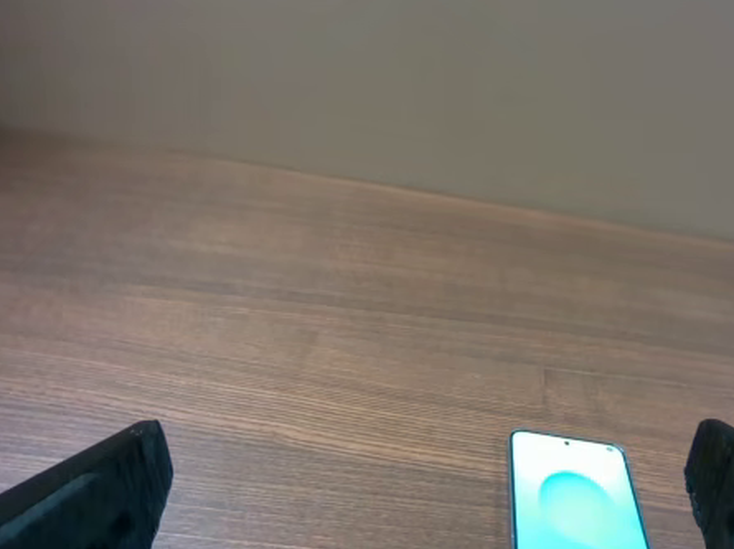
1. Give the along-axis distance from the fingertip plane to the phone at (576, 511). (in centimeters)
12.1 centimeters
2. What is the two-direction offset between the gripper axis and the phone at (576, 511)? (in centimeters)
7.5 centimeters right, 16.9 centimeters down
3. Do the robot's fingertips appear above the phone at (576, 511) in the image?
yes
